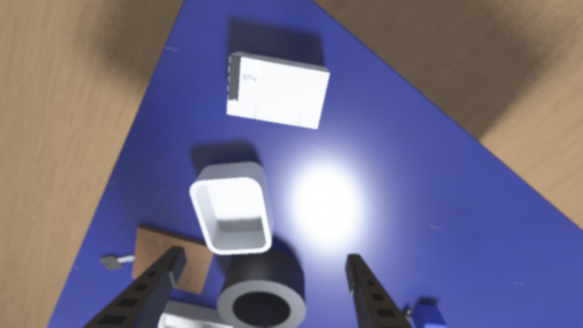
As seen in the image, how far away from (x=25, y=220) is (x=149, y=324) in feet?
6.524

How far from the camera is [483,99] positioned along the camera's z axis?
3.501ft

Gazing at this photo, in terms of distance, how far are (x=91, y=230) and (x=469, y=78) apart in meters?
1.283

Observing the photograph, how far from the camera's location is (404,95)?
0.243 m

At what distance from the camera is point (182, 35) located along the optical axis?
0.733 ft

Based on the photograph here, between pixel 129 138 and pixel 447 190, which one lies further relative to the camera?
pixel 447 190

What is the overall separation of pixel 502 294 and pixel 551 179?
1297 millimetres

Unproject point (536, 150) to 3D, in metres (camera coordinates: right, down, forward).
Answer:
(1.131, -0.061, 1.168)

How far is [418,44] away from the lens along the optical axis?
0.976 metres

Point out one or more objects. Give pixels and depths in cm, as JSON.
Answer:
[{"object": "box", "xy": [276, 89], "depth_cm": 21.0}, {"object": "plug", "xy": [407, 313], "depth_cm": 38.4}, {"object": "cube", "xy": [428, 317], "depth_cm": 36.8}, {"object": "key", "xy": [115, 261], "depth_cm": 35.2}, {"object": "tile", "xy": [159, 242], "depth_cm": 32.9}, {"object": "tray", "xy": [233, 208], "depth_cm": 30.6}]

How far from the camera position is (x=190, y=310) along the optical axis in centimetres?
39.3

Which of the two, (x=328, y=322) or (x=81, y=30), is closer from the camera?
(x=328, y=322)

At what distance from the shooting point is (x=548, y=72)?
1012 mm

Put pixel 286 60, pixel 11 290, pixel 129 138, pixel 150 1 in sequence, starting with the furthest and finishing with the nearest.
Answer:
pixel 11 290, pixel 150 1, pixel 129 138, pixel 286 60

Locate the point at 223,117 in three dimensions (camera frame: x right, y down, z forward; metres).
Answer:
(-0.069, -0.047, 0.257)

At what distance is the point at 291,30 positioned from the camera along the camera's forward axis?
0.720ft

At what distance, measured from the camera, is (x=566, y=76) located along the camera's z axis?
1018 millimetres

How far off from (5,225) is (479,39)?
2552mm
